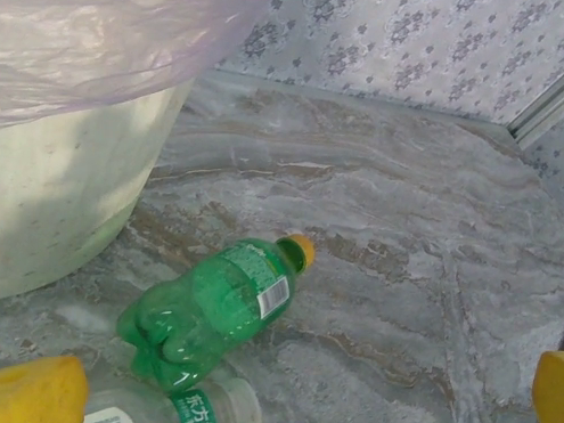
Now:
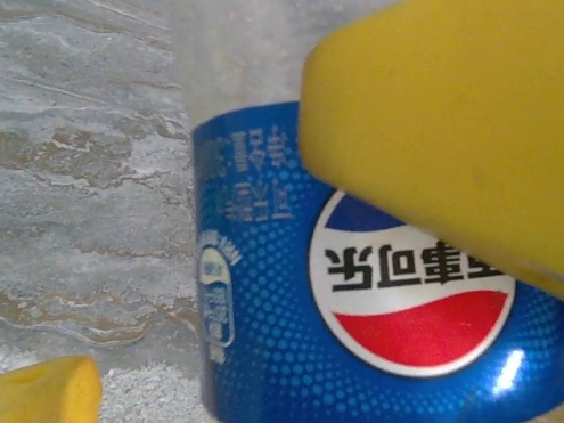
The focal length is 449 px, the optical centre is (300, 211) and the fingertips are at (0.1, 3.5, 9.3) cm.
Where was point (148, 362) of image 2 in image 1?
[416, 403]
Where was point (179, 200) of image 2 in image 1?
[436, 299]
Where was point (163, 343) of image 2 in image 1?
[424, 394]
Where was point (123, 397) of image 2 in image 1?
[401, 420]
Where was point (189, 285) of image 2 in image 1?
[441, 360]
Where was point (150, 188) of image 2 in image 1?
[419, 288]
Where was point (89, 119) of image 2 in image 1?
[386, 236]
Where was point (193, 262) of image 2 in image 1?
[444, 345]
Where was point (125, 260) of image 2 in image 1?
[404, 332]
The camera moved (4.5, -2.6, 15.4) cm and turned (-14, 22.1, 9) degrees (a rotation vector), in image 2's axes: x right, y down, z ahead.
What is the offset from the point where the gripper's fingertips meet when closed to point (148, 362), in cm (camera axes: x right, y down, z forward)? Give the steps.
Match in image 1: (416, 403)
Lens distortion: small
Corrected for the turn = (416, 403) rotated by (14, -22.1, -9) degrees = (256, 274)
Parallax in x = 256 − 148 = 108 px
Pixels from centre = 256 − 300 = -44 px
Depth = (focal length × move right − pixels from centre × move ahead) / parallax = (449 × 4.5 − (-44) × 15.4) / 108 = (2020.5 − (-677.6)) / 108 = 2698.1 / 108 = 25.0 cm
Right of the camera = (x − centre x) × depth / focal length = (148 − 300) × 25.0 / 449 = -8.5 cm
Down from the camera = (y − centre y) × depth / focal length = (362 − 211) × 25.0 / 449 = 8.4 cm
Offset = (right, down, depth) − fingertips = (-8.5, 8.4, 25.0) − (0.1, 3.5, 9.3) = (-8.6, 4.9, 15.7) cm
If I closed now, would that point be between the fingertips? no
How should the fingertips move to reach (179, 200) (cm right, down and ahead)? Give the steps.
Match in image 1: (436, 299)
Lens distortion: small
Corrected for the turn = (436, 299) rotated by (14, -22.1, -9) degrees = (261, 178)
Parallax in x = 261 − 179 = 82 px
Pixels from centre = 261 − 300 = -39 px
Depth = (focal length × move right − pixels from centre × move ahead) / parallax = (449 × 4.5 − (-39) × 15.4) / 82 = (2020.5 − (-600.6)) / 82 = 2621.1 / 82 = 32.0 cm
Right of the camera = (x − centre x) × depth / focal length = (179 − 300) × 32.0 / 449 = -8.6 cm
Down from the camera = (y − centre y) × depth / focal length = (200 − 211) × 32.0 / 449 = -0.8 cm
Offset = (right, down, depth) − fingertips = (-8.6, -0.8, 32.0) − (0.1, 3.5, 9.3) = (-8.7, -4.3, 22.7) cm
If I closed now, would that point be between the fingertips? no
